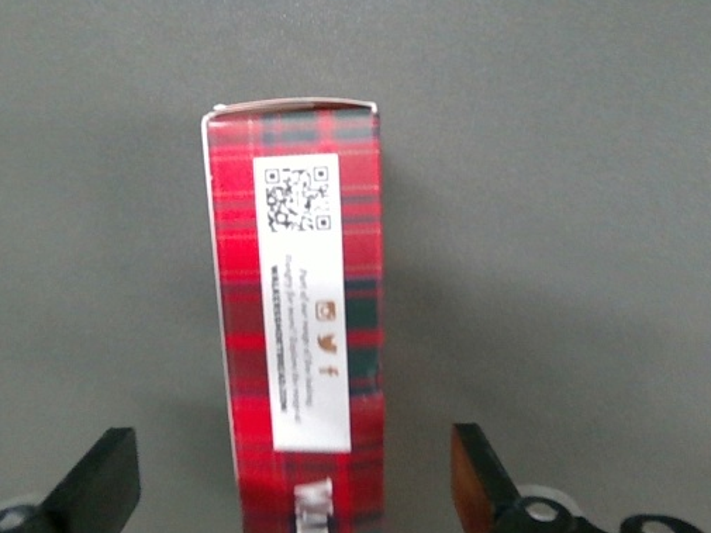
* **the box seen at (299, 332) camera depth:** 140mm
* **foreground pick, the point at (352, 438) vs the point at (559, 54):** the point at (352, 438)
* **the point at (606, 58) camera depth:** 206mm
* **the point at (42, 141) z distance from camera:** 214mm
